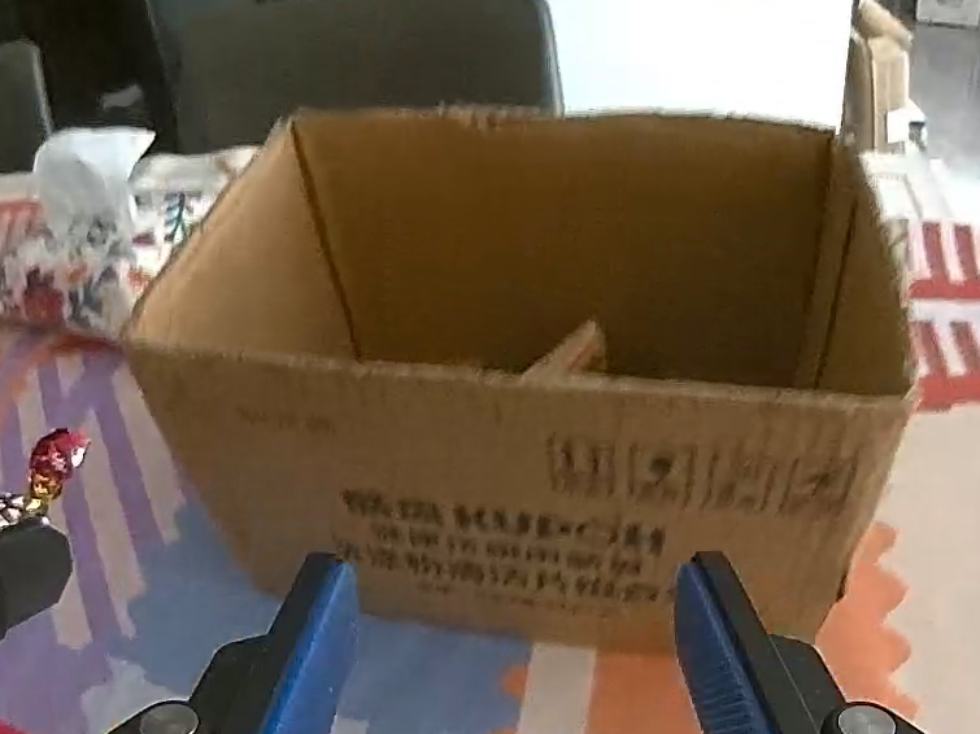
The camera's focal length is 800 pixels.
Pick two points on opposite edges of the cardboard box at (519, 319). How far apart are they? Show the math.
Actual size ~ 19.8 cm
Edges: (513, 632), (524, 113)
Size in pixels = sqrt((524 - 513)**2 + (632 - 113)**2) = 519 px
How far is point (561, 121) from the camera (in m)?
0.298
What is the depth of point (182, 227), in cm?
47.3
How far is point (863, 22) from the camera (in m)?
1.280
